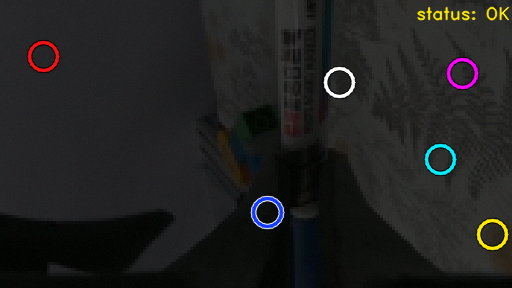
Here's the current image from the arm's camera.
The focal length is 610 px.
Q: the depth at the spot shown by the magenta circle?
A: Measured from the camera, the spot shown by the magenta circle is 0.316 meters away.
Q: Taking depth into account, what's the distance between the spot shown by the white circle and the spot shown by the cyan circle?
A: The direct distance between the spot shown by the white circle and the spot shown by the cyan circle works out to 0.112 meters.
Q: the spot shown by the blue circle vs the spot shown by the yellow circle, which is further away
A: Of the spot shown by the blue circle and the spot shown by the yellow circle, the more distant from the viewpoint is the spot shown by the yellow circle.
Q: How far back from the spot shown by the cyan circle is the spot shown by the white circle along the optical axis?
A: Measured from the camera, the spot shown by the white circle sits behind the spot shown by the cyan circle by 0.084 meters.
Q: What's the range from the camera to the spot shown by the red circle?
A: Looking through the camera, the spot shown by the red circle is about 0.728 meters away.
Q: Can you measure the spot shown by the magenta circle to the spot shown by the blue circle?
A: The distance of the spot shown by the magenta circle from the spot shown by the blue circle is about 0.246 meters.
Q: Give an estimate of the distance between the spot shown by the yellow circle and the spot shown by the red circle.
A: The estimated distance from the spot shown by the red circle to the spot shown by the yellow circle is 0.569 meters.
